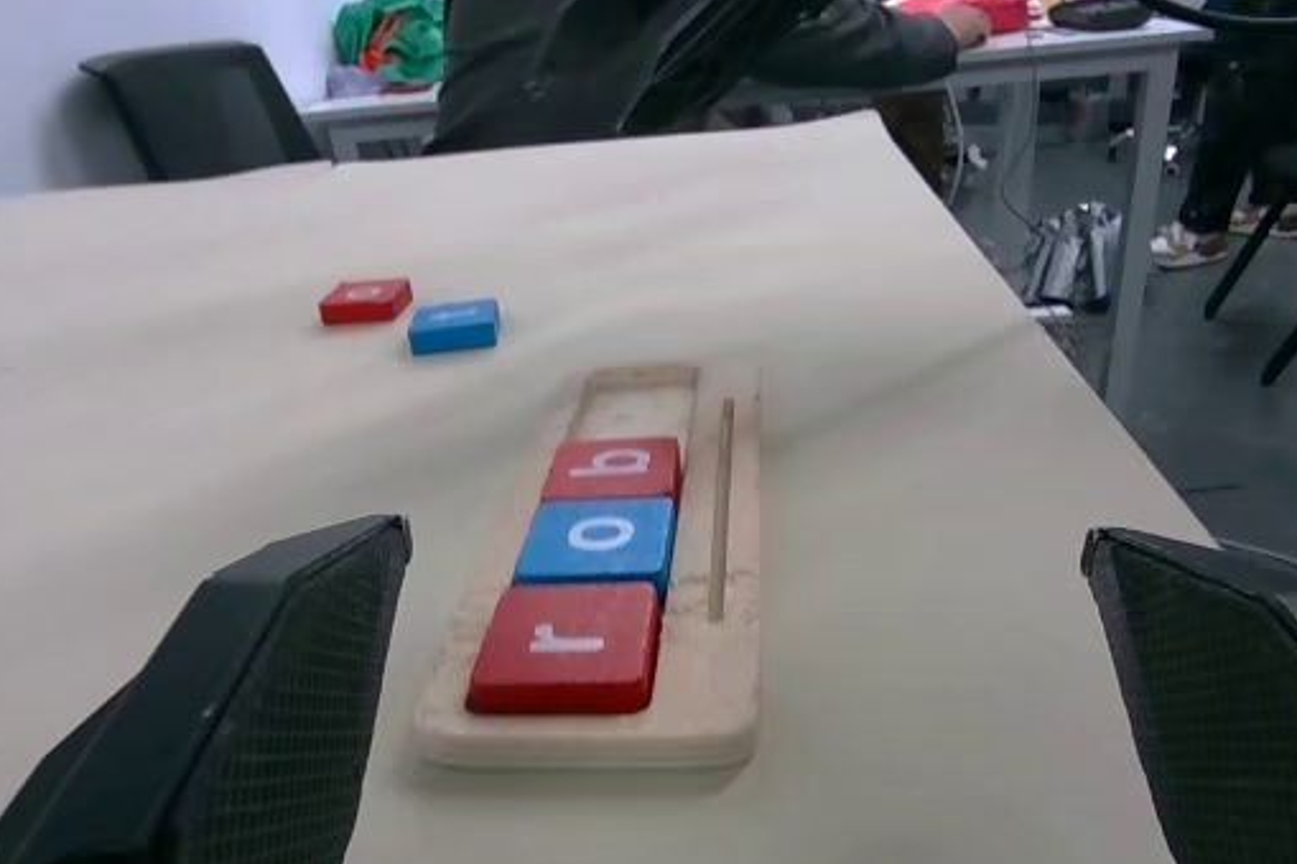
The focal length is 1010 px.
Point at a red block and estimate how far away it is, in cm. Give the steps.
Position in the image: (566, 648)
Opposite edges: (482, 649), (656, 649)
Size in the image = 656 − 482 = 174 px
Real size ≈ 3.1 cm
Depth = focal length × real size / size in the image = 1010 × 3.1 / 174 = 18.0 cm
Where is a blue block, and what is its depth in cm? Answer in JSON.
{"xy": [584, 541], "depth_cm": 20.6}
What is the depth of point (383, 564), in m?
0.096
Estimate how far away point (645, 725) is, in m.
0.163
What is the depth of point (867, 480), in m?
0.244
